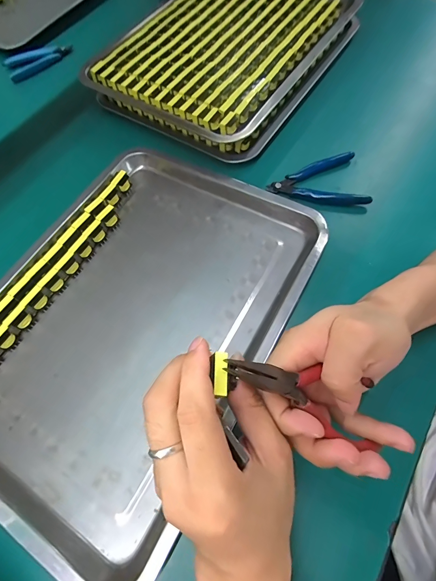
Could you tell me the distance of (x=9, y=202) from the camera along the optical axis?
2.596 ft

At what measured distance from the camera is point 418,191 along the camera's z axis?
855mm

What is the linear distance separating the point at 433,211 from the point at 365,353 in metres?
0.928

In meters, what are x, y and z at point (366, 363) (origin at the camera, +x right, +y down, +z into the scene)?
(0.089, 0.044, 0.186)

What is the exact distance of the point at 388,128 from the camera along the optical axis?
0.694 meters

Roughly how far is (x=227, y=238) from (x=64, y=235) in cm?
18.8

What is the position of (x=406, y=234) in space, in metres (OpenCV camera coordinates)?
(0.596, -0.179, 0.973)

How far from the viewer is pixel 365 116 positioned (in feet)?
2.202

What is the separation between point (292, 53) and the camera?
1.352ft

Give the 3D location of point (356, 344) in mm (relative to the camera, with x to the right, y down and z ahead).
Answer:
(82, 32, 184)

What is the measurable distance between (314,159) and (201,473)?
0.840 metres

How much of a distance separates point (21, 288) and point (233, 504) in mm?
300

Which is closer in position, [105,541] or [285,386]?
[285,386]

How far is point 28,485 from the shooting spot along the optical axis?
263 millimetres

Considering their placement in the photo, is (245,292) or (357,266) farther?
(357,266)

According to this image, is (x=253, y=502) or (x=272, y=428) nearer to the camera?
(x=253, y=502)

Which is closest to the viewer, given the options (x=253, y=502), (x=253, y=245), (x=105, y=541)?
(x=253, y=502)

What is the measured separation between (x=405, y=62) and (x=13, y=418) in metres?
0.750

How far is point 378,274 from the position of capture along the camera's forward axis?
107.0 centimetres

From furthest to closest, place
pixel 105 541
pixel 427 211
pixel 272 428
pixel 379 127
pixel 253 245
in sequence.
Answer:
1. pixel 427 211
2. pixel 379 127
3. pixel 253 245
4. pixel 105 541
5. pixel 272 428

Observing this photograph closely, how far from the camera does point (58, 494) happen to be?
262 mm

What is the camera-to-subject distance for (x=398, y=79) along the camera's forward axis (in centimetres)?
54.9

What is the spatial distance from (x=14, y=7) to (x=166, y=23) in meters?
0.416
